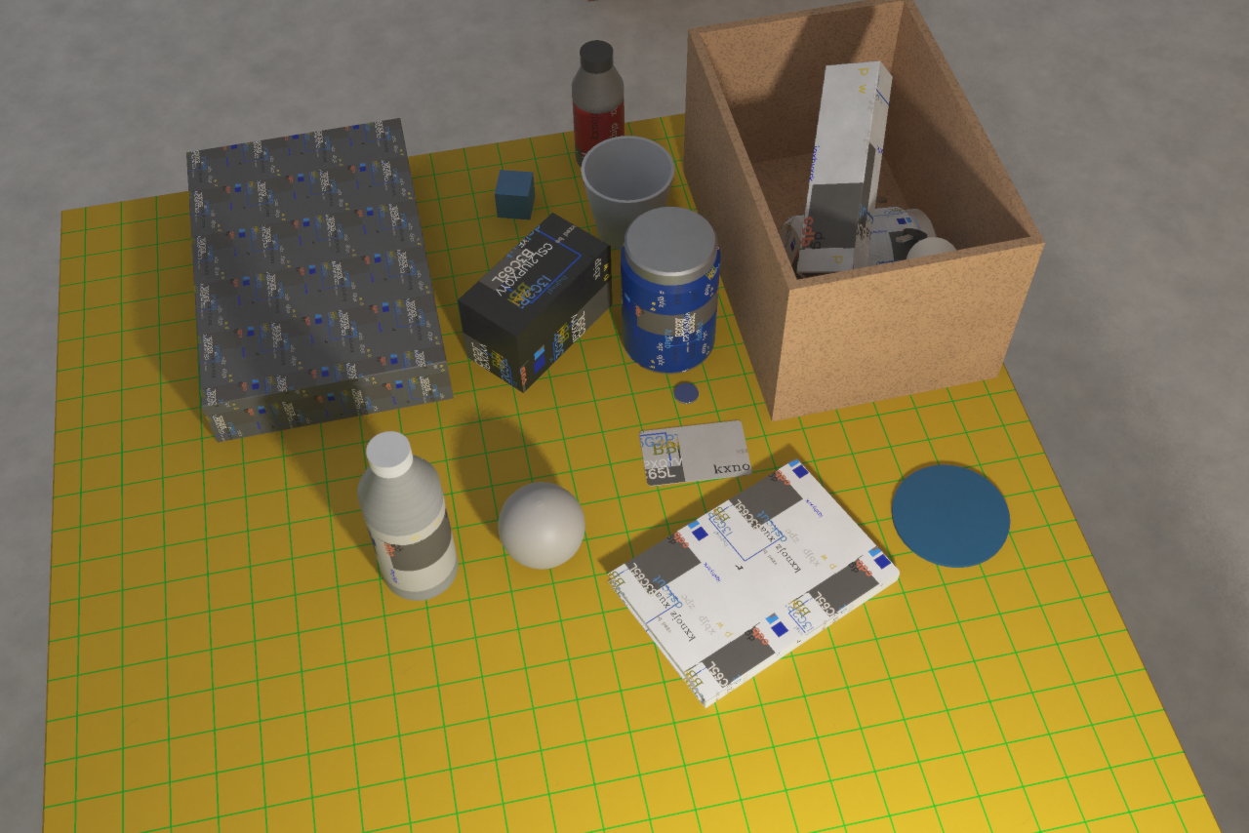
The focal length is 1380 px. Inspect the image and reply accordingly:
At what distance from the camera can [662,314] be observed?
110.8 centimetres

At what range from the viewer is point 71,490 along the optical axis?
44.07 inches

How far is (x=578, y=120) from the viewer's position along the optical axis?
1274 millimetres

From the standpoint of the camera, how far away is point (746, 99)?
1.251 m

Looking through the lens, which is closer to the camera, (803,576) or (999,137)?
(803,576)

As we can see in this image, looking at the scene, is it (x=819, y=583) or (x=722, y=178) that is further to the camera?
(x=722, y=178)

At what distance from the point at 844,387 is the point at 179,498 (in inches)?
21.62

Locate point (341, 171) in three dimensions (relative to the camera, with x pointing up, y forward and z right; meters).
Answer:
(0.223, 1.250, -0.257)

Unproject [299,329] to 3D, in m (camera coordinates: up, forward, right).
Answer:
(0.073, 1.146, -0.271)

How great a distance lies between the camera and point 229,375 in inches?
44.06

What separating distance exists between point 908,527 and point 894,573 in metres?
0.050

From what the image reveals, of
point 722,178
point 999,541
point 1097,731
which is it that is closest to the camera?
point 1097,731

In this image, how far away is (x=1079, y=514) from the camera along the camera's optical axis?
1901 millimetres

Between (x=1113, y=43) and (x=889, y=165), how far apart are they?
53.91 inches

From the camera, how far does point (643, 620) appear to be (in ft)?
3.414

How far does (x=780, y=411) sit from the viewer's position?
1140 millimetres

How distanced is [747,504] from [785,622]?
106 mm
